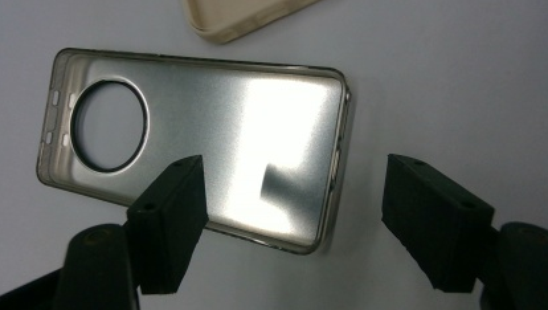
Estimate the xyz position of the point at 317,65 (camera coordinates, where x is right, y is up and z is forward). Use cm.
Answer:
(2.0, 4.2, 13.5)

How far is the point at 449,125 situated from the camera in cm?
11.7

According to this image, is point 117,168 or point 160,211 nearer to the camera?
point 160,211

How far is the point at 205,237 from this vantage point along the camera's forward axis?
0.491 ft

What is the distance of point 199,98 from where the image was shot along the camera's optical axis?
0.506 feet

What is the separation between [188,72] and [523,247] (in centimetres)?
15.3

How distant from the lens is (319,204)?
0.13m

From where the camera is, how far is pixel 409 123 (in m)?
0.12

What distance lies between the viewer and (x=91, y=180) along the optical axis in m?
0.18

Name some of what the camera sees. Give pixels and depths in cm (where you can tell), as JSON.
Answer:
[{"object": "tan phone case", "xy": [248, 15], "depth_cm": 14.1}, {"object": "clear phone case", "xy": [192, 146]}]

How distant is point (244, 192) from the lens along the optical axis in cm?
14.4

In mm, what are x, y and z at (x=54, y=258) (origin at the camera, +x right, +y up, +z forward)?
(-142, -67, 184)

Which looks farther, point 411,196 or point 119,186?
point 119,186

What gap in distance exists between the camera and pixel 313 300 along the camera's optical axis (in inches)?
5.17

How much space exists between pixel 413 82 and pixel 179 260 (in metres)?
0.11

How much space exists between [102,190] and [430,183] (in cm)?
17.6

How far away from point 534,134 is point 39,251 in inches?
10.86

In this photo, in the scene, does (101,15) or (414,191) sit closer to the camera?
(414,191)
